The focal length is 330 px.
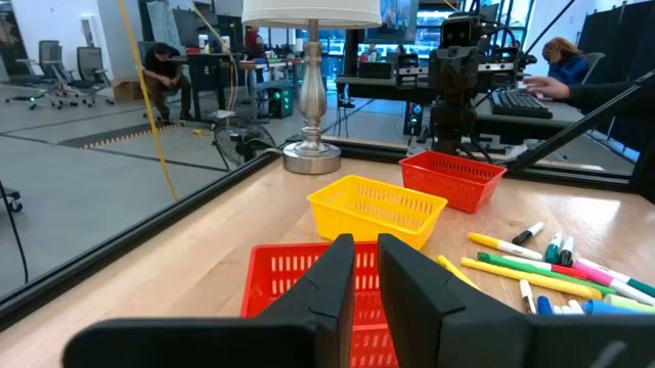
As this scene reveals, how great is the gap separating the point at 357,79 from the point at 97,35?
5810 millimetres

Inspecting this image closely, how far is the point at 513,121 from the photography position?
1.002 metres

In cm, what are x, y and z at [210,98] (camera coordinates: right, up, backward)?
(-164.0, 121.6, -452.3)

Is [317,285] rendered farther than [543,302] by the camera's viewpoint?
No

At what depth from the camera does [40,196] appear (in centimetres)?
249.8

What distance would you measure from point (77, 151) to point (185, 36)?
69.40 inches

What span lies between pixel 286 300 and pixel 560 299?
399 millimetres

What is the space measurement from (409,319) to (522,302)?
0.344 metres

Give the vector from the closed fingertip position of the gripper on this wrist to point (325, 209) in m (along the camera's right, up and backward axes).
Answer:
(-0.015, -0.009, -0.317)

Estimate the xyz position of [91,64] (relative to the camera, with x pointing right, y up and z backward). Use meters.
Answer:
(-3.725, 1.916, -5.122)

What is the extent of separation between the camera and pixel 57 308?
325 millimetres

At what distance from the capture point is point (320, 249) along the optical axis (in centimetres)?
33.1

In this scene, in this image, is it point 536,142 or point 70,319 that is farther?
point 536,142

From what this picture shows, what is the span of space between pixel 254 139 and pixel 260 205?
2387 millimetres

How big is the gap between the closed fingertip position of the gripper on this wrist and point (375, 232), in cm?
28.7

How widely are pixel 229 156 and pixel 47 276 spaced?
2703 millimetres

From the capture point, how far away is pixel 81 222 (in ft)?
7.064

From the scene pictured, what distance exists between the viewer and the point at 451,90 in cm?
52.1

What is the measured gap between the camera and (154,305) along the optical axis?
0.333m

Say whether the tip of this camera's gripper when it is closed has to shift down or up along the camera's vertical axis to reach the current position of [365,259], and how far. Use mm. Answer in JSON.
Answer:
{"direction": "down", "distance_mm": 54}

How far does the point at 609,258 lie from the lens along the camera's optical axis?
1.406 ft

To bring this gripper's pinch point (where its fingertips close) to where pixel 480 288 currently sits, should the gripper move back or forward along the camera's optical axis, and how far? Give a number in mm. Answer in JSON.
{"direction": "forward", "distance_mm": 259}

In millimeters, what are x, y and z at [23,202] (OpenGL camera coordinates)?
(-2230, -112, -2383)

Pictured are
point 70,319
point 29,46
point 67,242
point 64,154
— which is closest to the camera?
point 70,319

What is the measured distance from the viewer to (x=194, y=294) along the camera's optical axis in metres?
0.348

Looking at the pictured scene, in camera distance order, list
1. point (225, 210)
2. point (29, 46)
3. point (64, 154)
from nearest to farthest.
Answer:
point (225, 210), point (64, 154), point (29, 46)

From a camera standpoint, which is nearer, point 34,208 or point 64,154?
point 34,208
